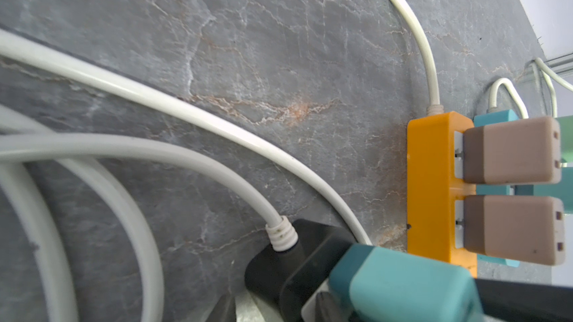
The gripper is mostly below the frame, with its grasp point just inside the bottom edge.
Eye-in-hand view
The gripper is lined up with the teal plug seen at x=415, y=296 once it moves 47 mm right and 23 mm up.
